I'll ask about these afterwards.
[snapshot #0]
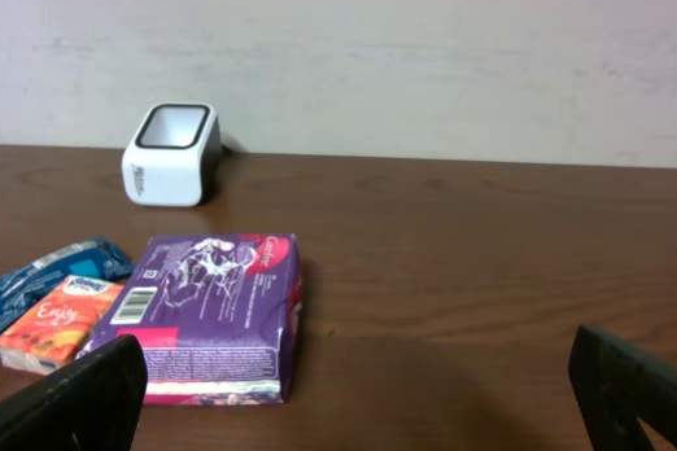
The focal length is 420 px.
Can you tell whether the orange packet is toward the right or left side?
left
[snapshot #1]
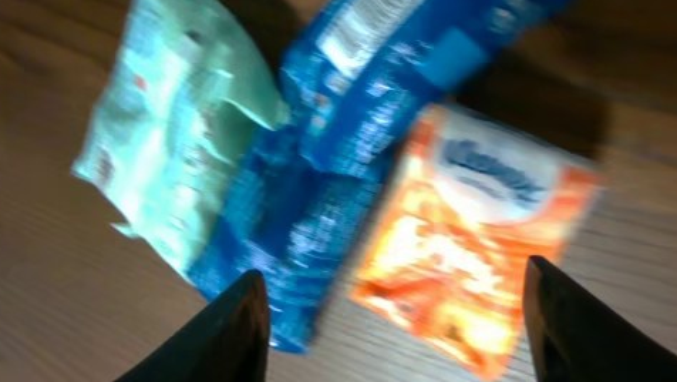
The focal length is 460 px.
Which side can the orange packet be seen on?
right
